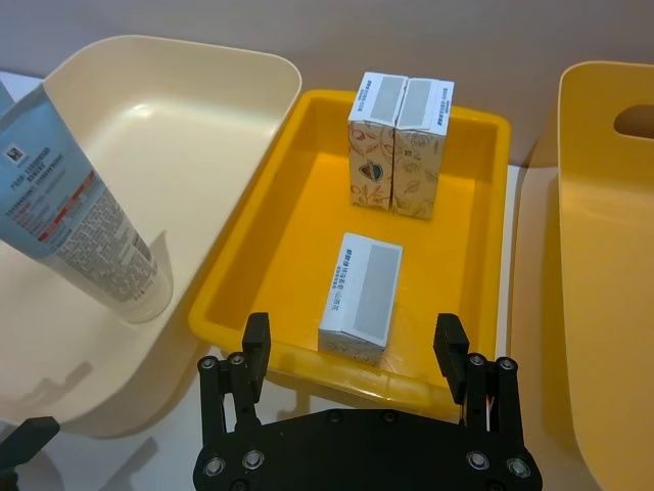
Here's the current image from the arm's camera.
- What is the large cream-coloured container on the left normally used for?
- Holding or storing things
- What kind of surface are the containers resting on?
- They are resting on a flat white surface.
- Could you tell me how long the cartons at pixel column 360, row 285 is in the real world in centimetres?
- close to 6.5 cm
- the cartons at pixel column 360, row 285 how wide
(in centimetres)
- Somewhere near 3.4 cm.
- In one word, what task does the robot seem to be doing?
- Sorting
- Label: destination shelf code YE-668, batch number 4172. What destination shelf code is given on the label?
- The destination shelf code is YE-668.
